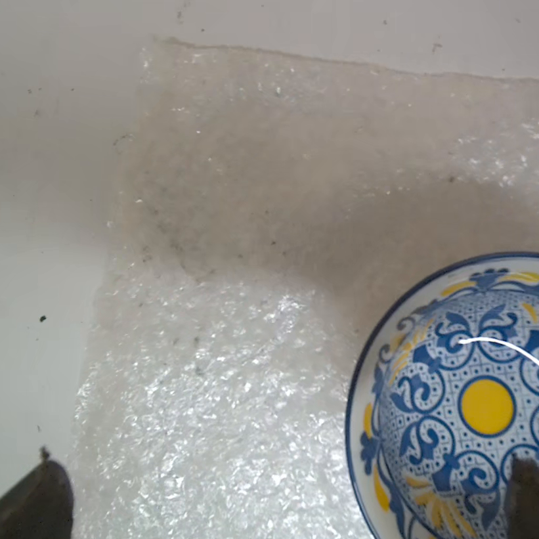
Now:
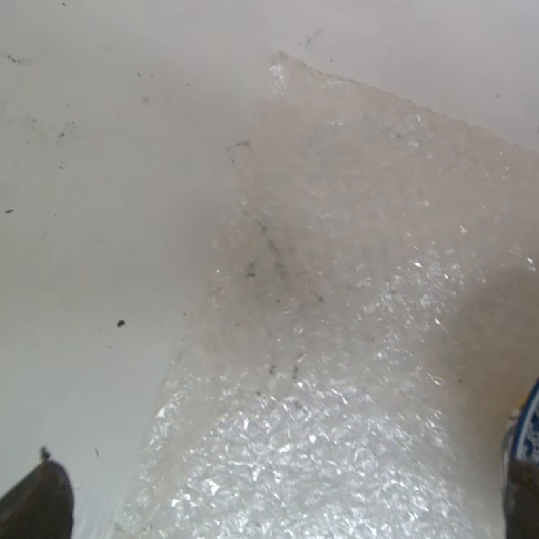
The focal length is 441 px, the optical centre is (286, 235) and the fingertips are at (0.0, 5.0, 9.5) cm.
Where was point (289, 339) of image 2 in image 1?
[185, 313]
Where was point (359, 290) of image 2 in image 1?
[248, 257]
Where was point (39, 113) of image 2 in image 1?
out of view
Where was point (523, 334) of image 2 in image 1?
[418, 276]
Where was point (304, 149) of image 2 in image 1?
[181, 128]
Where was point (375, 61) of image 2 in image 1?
[247, 19]
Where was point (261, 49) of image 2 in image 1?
[134, 37]
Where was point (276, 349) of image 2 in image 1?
[173, 324]
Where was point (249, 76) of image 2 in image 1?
[126, 67]
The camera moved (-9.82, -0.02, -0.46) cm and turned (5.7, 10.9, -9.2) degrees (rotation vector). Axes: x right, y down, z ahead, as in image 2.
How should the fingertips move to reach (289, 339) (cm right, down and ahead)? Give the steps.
Same point in image 1: (185, 313)
Lens distortion: small
With the camera's turn undone = (185, 313) rotated by (-5.7, -10.9, 9.2) degrees = (72, 340)
Parallax in x = 72 - 289 = -217 px
Pixels from centre = 72 - 286 = -214 px
Depth = (focal length * move right - pixels from centre * move ahead) / parallax = (441 * (-9.82) - (-214) * (-0.46)) / (-217) = (-4330.62 - 98.44) / (-217) = -4429.06 / (-217) = 20.4 cm
Right of the camera ≈ 0.1 cm
Down from the camera ≈ 4.5 cm
From the fingertips = (right, down, depth) - fingertips = (0.1, 4.5, 20.4) - (0.0, 5.0, 9.5) = (0.1, -0.5, 10.9) cm
Between the fingers? no
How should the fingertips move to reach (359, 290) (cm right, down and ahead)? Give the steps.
Same point in image 1: (248, 257)
Lens distortion: small
With the camera's turn undone = (248, 257) rotated by (-5.7, -10.9, 9.2) degrees = (154, 289)
Parallax in x = 154 - 359 = -205 px
Pixels from centre = 154 - 286 = -132 px
Depth = (focal length * move right - pixels from centre * move ahead) / parallax = (441 * (-9.82) - (-132) * (-0.46)) / (-205) = (-4330.62 - 60.72) / (-205) = -4391.34 / (-205) = 21.4 cm
Right of the camera ≈ 3.5 cm
Down from the camera ≈ 2.5 cm
From the fingertips = (right, down, depth) - fingertips = (3.5, 2.5, 21.4) - (0.0, 5.0, 9.5) = (3.5, -2.5, 11.9) cm
Between the fingers? no
